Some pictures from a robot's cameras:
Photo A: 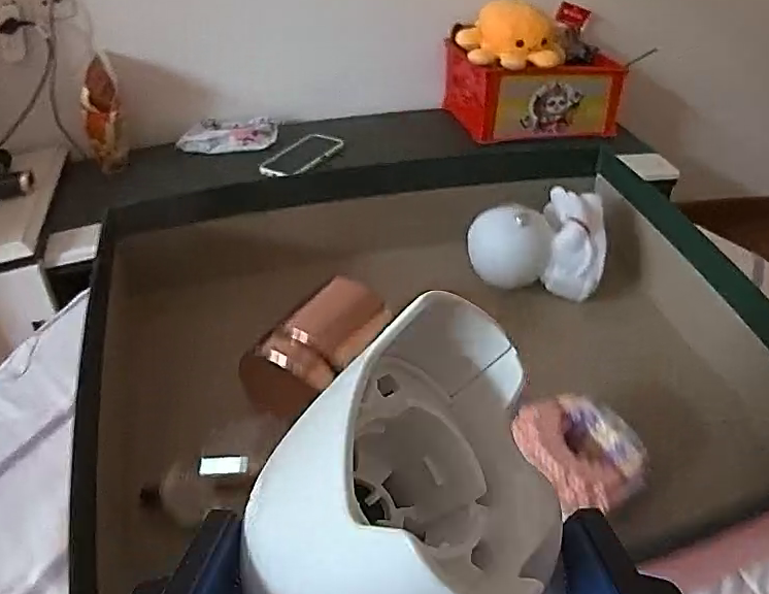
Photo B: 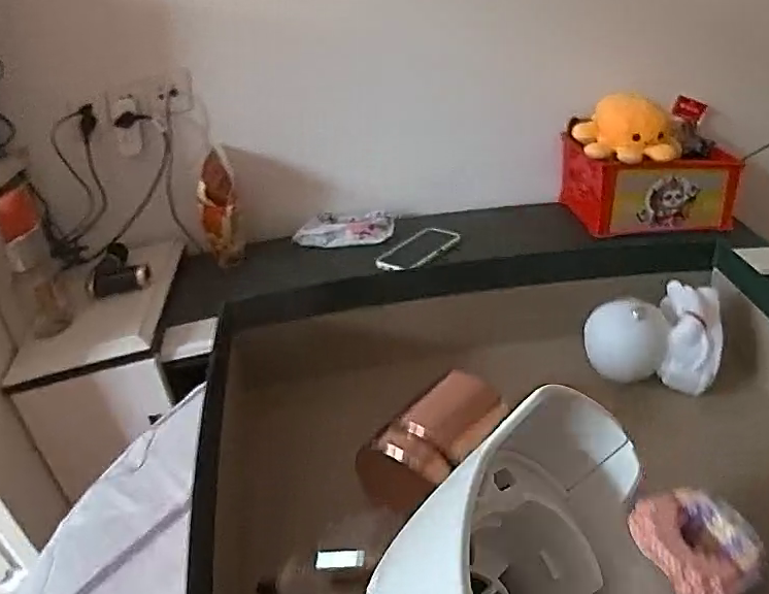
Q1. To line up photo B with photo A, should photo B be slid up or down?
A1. up

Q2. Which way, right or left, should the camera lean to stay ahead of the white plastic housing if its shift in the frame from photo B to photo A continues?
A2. left

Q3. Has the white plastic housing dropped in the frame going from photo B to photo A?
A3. no

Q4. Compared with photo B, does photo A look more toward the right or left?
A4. right

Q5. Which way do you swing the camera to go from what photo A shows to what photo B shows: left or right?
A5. left

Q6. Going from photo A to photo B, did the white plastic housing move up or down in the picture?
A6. down

